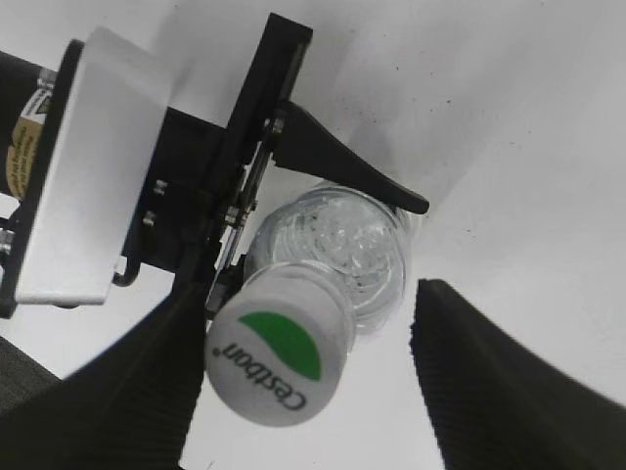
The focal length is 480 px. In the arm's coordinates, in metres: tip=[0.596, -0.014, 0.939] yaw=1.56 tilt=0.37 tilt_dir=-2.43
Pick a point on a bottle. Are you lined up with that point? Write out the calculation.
Bottle: pixel (279, 369)
Spot straight below the gripper: (310, 317)
Offset right in the picture ≈ -0.001 m
Offset up in the picture ≈ -0.001 m
Picture right, in the arm's axes = (cos(yaw), sin(yaw)) = (cos(1.56), sin(1.56)) = (0.011, 1.000)
Picture up, in the arm's axes = (-sin(yaw), cos(yaw)) = (-1.000, 0.011)
Move = offset right · picture right + offset up · picture up = -0.001 · (0.011, 1.000) + (-0.001) · (-1.000, 0.011) = (0.001, -0.001) m
Goal = tip + move = (0.596, -0.014) + (0.001, -0.001) = (0.597, -0.015) m
Distance to move = √(0.001² + (-0.001)²) = 0.001 m
Lined up (within 0.02 m)? 0.001 < 0.02, so yes
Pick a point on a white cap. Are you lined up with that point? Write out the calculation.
White cap: pixel (279, 342)
Spot straight below the gripper: (310, 317)
Offset right in the picture ≈ -0.001 m
Offset up in the picture ≈ 0.004 m
Picture right, in the arm's axes = (cos(yaw), sin(yaw)) = (cos(1.56), sin(1.56)) = (0.011, 1.000)
Picture up, in the arm's axes = (-sin(yaw), cos(yaw)) = (-1.000, 0.011)
Move = offset right · picture right + offset up · picture up = -0.001 · (0.011, 1.000) + 0.004 · (-1.000, 0.011) = (-0.004, -0.001) m
Goal = tip + move = (0.596, -0.014) + (-0.004, -0.001) = (0.592, -0.015) m
Distance to move = √((-0.004)² + (-0.001)²) = 0.004 m
Lined up (within 0.02 m)? 0.004 < 0.02, so yes
